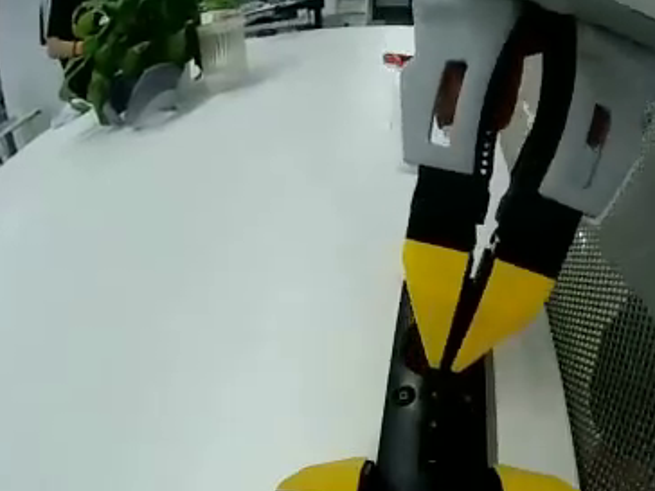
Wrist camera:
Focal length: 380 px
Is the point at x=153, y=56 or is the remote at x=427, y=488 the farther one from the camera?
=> point at x=153, y=56
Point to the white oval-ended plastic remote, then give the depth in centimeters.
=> not in view
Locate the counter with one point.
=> x=162, y=353
